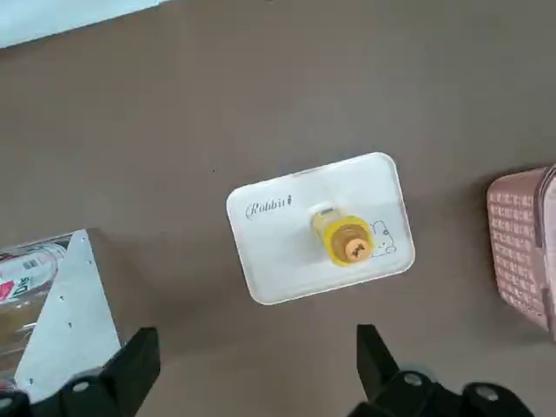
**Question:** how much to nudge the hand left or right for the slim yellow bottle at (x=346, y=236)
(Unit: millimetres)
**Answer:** right 90 millimetres

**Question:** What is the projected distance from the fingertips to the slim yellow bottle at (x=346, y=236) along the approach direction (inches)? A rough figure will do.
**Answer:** 10 inches

